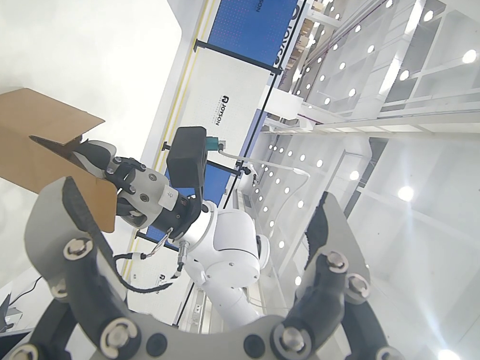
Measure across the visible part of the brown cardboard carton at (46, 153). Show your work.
Real size ≈ 10.7 cm
Edges: (28, 189), (70, 106)
Size in pixels = √((70 - 28)² + (189 - 106)²) = 93 px
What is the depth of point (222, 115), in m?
3.091
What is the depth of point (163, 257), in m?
3.650
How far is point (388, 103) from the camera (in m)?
4.409
